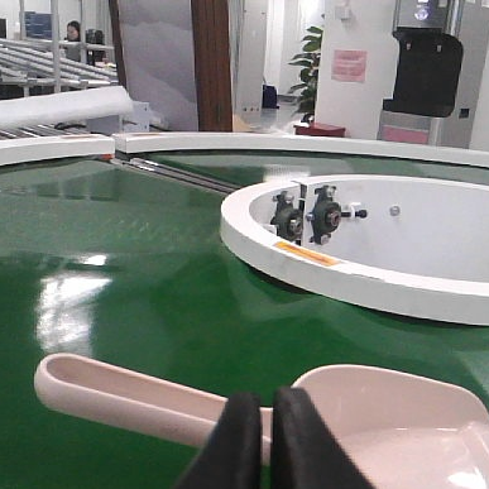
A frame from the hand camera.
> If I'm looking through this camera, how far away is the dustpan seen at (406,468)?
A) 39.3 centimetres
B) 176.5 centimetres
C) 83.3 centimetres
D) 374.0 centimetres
A
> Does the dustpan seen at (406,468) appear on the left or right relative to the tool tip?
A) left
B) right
B
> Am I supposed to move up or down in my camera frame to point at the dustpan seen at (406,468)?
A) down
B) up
A
